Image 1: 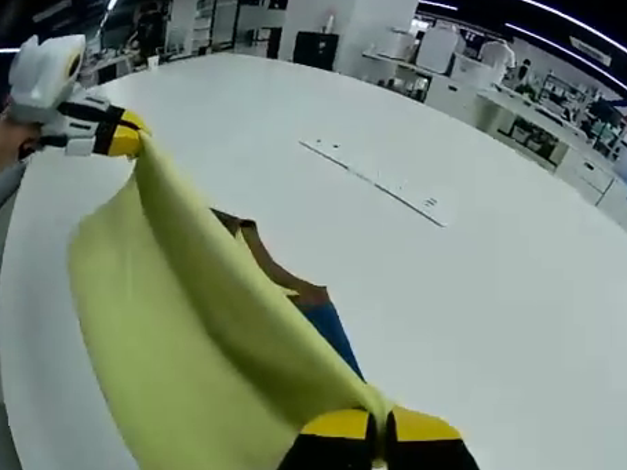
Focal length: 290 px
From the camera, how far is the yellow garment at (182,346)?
0.189 m.
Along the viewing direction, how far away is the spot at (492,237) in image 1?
0.354 m.
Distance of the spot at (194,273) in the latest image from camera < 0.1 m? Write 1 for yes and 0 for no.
0
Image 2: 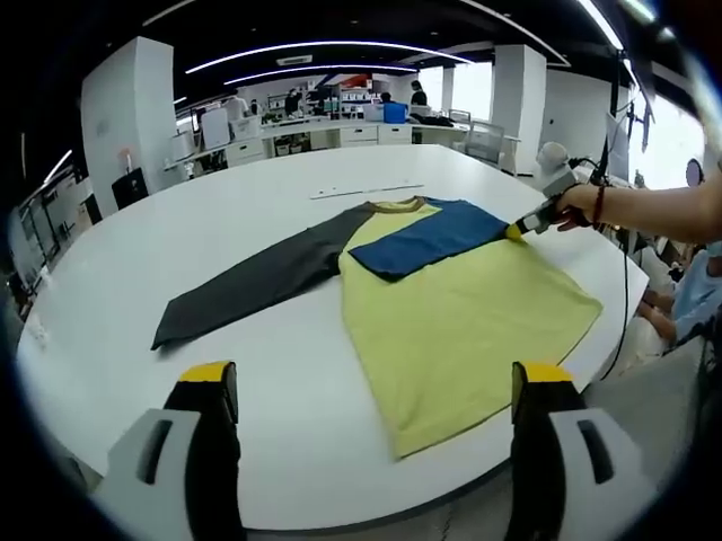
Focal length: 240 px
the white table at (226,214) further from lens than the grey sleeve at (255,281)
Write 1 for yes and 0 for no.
1
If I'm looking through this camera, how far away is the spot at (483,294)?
0.286 m.
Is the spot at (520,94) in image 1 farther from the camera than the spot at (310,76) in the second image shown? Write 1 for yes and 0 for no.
0
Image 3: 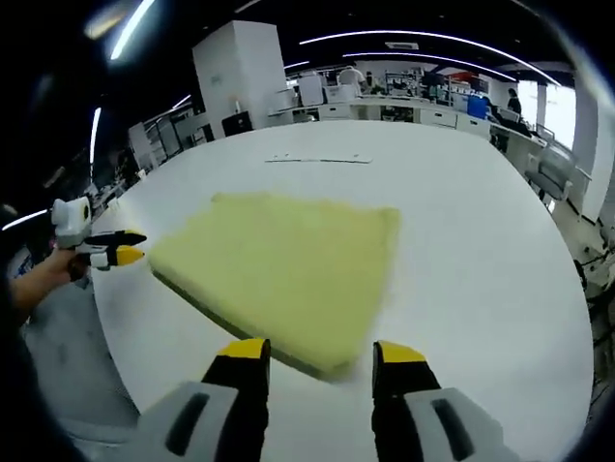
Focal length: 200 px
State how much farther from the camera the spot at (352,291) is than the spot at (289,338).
0.027 m.
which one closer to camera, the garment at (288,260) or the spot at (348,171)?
The garment at (288,260).
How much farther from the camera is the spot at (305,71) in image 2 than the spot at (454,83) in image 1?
3.129 m.
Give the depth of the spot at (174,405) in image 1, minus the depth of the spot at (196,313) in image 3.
-0.036 m.
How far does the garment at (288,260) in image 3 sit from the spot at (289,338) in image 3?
0.094 m.
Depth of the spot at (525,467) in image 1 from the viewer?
0.129 m.
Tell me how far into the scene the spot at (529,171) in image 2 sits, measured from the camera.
3.669 m.
